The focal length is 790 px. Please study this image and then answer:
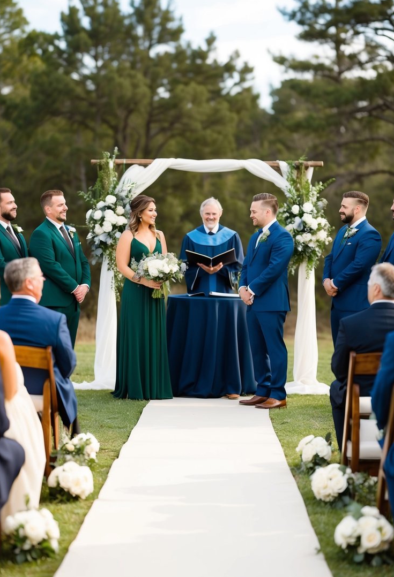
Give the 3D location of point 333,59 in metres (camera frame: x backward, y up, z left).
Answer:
(-22.48, 6.49, -3.87)

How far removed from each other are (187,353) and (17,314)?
426cm

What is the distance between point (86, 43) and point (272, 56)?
5325 mm

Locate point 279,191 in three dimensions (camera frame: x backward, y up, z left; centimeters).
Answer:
(-2260, 277, -234)

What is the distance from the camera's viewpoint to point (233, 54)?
79.3 ft

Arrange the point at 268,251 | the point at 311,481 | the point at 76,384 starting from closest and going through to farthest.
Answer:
1. the point at 311,481
2. the point at 268,251
3. the point at 76,384

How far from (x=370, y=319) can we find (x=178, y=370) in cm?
451

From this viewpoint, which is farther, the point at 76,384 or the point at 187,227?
the point at 187,227

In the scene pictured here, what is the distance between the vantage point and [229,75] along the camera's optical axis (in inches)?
960

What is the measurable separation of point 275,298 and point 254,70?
1789 centimetres

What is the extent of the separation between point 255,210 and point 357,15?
13.4 m

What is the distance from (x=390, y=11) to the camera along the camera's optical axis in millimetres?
19511

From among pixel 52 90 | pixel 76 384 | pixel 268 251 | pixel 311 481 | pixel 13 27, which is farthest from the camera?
pixel 13 27

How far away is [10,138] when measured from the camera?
73.6 feet

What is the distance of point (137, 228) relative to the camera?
28.8ft

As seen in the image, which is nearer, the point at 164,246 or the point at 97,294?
the point at 164,246

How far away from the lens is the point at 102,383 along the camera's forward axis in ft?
31.5

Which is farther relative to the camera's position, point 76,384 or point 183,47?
point 183,47

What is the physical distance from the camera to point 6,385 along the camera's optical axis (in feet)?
12.7

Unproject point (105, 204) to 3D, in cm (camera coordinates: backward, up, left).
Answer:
(-930, 98, 107)

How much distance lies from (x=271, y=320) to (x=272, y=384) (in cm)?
66

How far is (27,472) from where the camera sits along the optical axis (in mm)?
4142

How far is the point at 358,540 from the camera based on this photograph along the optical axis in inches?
144
